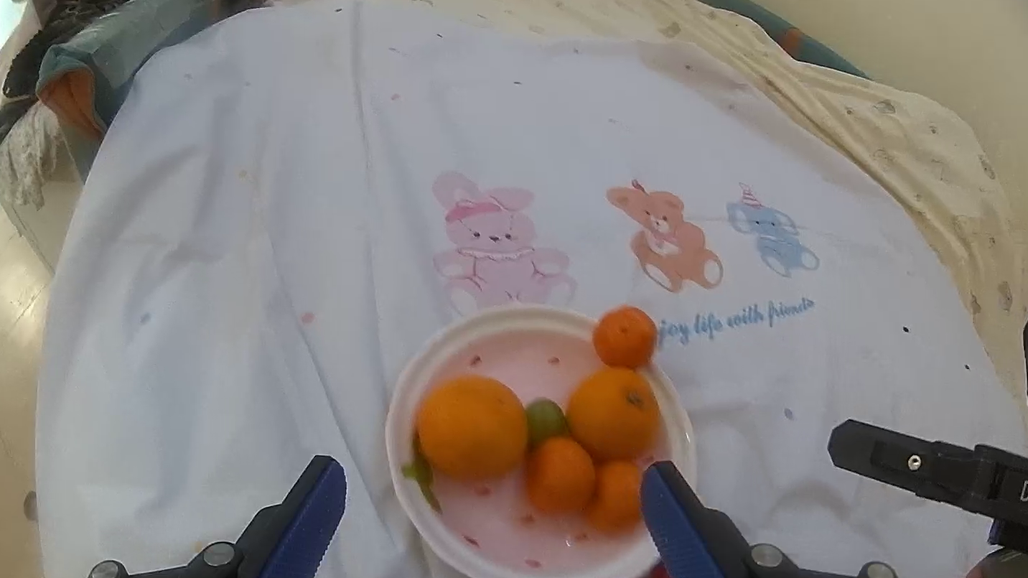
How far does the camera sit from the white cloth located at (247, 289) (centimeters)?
That's 28.6 cm.

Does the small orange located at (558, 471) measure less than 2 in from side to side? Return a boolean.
true

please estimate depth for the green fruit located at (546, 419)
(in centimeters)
About 26.8 cm from the camera.

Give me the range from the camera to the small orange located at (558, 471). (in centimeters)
Estimated at 23.7 cm.

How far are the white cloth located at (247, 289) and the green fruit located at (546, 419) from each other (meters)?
approx 0.229 m

